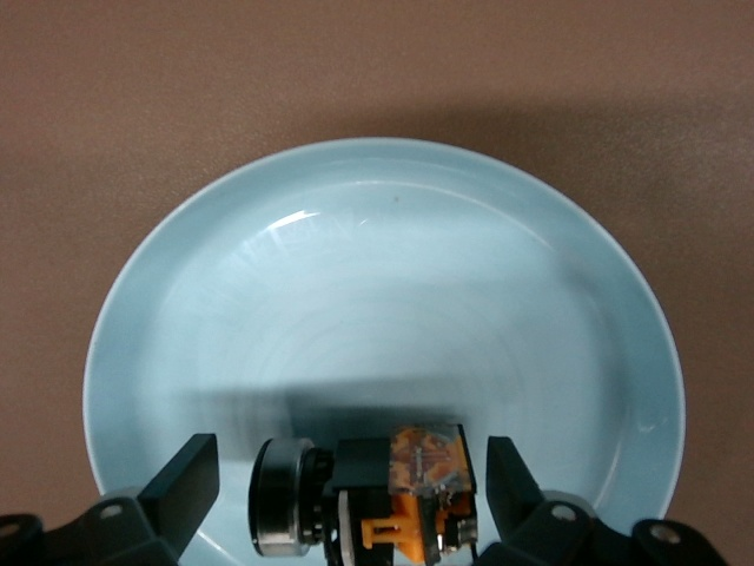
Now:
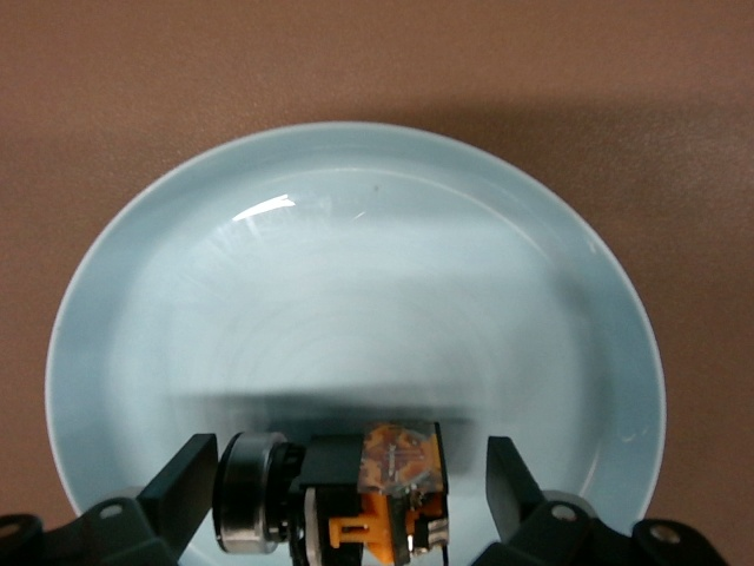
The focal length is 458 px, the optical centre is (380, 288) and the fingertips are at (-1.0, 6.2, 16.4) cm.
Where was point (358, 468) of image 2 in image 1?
[387, 471]
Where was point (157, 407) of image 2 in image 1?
[188, 412]
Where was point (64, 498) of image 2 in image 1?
[97, 494]
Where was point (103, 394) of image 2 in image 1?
[137, 402]
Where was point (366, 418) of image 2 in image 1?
[390, 418]
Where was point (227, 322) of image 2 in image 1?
[255, 331]
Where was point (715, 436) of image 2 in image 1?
[734, 430]
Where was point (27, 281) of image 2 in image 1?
[60, 298]
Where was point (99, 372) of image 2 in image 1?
[134, 382]
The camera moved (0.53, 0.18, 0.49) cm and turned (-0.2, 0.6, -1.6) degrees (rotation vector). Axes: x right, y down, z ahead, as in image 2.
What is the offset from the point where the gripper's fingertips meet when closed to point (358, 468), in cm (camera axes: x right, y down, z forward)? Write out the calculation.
In image 1: (387, 471)
Lens distortion: small
Without the rotation = (387, 471) rotated by (0.2, -0.6, 1.6) degrees = (377, 469)
Disparity in x = 377 - 358 = 19 px
Pixels from centre = 377 - 380 = -3 px
Depth = (focal length * move right - pixels from centre * move ahead) / disparity = (458 * 0.53 - (-3) * 0.49) / 19 = (242.74 - (-1.47)) / 19 = 244.21 / 19 = 12.9 cm
Right of the camera = (x - centre x) * depth / focal length = (358 - 380) * 12.9 / 458 = -0.6 cm
Down from the camera = (y - centre y) * depth / focal length = (468 - 288) * 12.9 / 458 = 5.1 cm
From the fingertips = (right, down, depth) - fingertips = (-0.6, 5.1, 12.9) - (-1.0, 6.2, 16.4) = (0.4, -1.1, -3.5) cm
Is that point where the fingertips would close? maybe
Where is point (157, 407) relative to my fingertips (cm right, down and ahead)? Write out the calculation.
In image 1: (188, 412)
Lens distortion: small
Without the rotation = (188, 412) rotated by (0.2, -0.6, 1.6) degrees = (179, 405)
Disparity in x = 179 - 157 = 22 px
Pixels from centre = 179 - 380 = -201 px
Depth = (focal length * move right - pixels from centre * move ahead) / disparity = (458 * 0.53 - (-201) * 0.49) / 22 = (242.74 - (-98.49)) / 22 = 341.23 / 22 = 15.5 cm
Right of the camera = (x - centre x) * depth / focal length = (157 - 380) * 15.5 / 458 = -7.5 cm
Down from the camera = (y - centre y) * depth / focal length = (407 - 288) * 15.5 / 458 = 4.0 cm
From the fingertips = (right, down, depth) - fingertips = (-7.5, 4.0, 15.5) - (-1.0, 6.2, 16.4) = (-6.5, -2.2, -0.9) cm
Is that point where the fingertips would close? no
